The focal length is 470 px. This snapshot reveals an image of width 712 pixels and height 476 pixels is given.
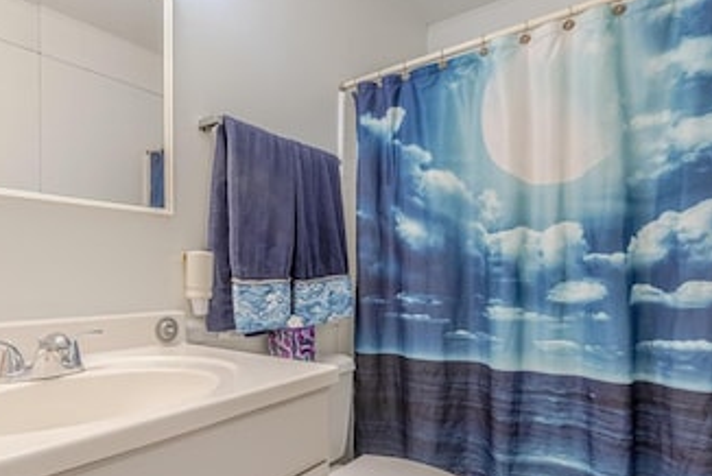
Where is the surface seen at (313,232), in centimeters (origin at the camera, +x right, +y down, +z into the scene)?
(-14, -1, 142)

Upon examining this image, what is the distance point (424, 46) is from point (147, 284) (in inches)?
68.8

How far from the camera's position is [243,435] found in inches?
25.2

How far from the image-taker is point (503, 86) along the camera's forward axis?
1538 millimetres

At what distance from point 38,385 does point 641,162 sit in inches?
58.0

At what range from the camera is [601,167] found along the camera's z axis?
1.36m

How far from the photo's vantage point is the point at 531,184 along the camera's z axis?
1.46 meters

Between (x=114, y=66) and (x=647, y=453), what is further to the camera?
(x=647, y=453)

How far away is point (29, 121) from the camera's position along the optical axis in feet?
2.97

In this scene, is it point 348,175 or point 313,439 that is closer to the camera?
point 313,439

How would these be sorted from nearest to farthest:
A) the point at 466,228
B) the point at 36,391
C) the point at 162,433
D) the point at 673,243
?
the point at 162,433, the point at 36,391, the point at 673,243, the point at 466,228

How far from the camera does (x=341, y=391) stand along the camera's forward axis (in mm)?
1483

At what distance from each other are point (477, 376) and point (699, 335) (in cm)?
58

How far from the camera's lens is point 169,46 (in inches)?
45.2

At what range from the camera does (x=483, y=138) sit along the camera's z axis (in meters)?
1.56

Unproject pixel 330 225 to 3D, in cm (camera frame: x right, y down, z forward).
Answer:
(-9, -3, 149)

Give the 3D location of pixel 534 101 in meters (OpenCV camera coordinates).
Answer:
(0.51, -0.39, 1.47)

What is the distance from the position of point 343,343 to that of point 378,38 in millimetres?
1225

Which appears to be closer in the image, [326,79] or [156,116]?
[156,116]

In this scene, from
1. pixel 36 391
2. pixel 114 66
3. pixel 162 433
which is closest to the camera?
pixel 162 433

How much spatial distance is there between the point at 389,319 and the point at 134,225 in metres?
0.91

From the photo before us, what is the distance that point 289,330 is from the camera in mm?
1317

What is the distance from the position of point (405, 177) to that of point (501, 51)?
0.48 meters
